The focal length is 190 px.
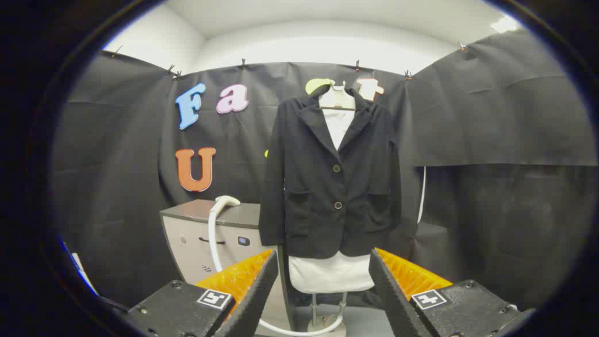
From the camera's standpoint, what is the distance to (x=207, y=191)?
1.049 metres

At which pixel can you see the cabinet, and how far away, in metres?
(195,241), 0.595 metres

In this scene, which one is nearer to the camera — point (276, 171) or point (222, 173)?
point (276, 171)

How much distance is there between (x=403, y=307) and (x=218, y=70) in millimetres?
1427

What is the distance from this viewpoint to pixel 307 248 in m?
0.535

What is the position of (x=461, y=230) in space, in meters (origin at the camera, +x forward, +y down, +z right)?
(0.634, 0.345, 0.804)

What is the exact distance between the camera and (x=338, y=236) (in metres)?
0.526

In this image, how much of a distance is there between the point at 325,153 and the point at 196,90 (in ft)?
3.482

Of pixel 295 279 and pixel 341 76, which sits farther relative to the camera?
pixel 341 76

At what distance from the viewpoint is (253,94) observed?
1.032m

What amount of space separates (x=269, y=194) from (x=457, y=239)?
953mm

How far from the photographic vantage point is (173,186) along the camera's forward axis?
40.43 inches

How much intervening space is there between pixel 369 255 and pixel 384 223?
0.445 feet

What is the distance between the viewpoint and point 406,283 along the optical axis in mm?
76

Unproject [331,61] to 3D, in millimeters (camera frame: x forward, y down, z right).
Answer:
(1051, -826, 181)

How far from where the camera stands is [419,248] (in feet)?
3.108

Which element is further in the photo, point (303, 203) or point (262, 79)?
point (262, 79)
